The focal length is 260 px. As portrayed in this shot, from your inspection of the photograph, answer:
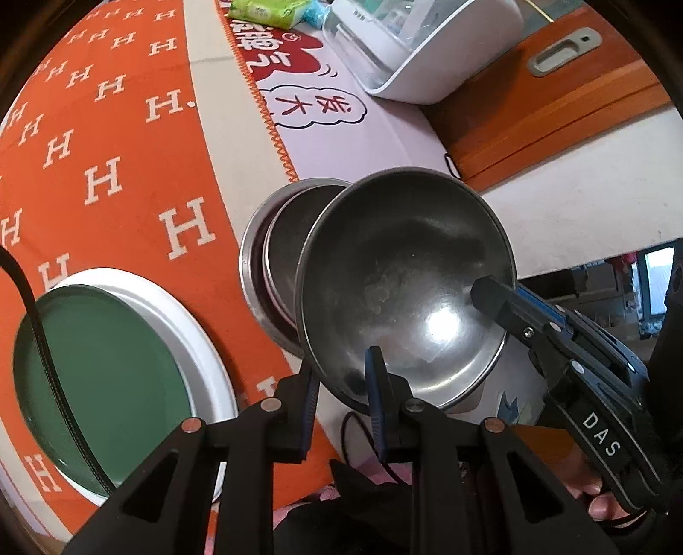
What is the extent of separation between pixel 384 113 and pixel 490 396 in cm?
164.5

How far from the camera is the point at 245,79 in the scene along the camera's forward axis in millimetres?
243

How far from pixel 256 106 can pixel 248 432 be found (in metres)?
0.321

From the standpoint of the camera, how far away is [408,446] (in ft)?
0.208

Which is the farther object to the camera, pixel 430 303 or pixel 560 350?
pixel 430 303

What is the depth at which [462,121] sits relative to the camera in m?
0.343

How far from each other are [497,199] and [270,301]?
38.6cm

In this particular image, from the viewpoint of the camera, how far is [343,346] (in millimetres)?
119

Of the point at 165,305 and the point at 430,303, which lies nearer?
the point at 430,303

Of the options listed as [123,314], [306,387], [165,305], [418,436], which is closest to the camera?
[418,436]

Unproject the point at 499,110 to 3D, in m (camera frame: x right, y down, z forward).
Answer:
(0.248, -0.279, 0.281)

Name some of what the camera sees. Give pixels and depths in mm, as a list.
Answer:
- nested bowls [273,261]: 170 mm
- tilted bowl [406,290]: 138 mm

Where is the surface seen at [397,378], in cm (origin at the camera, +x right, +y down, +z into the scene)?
(2.2, 3.4, 9.4)

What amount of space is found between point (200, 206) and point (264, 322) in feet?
0.424

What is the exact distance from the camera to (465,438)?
0.211 ft

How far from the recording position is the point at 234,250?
0.703 ft

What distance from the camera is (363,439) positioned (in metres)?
0.235

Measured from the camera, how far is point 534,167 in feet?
0.914
